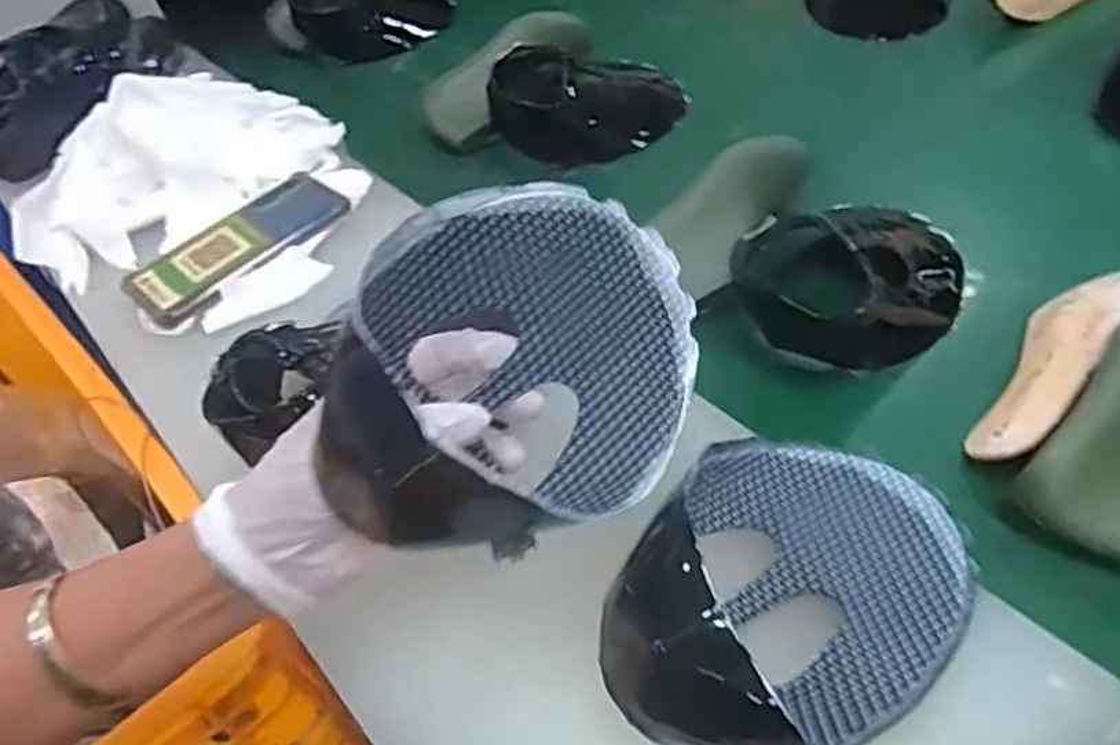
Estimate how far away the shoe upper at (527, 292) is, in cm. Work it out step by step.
Opposite edges: (328, 371), (697, 371)
Physical span: about 15.4 cm
Apparent span = 697 - 328 = 369 px
Focal length: about 820 px
Distance = focal length * physical span / apparent span = 820 * 15.4 / 369 = 34.2 cm
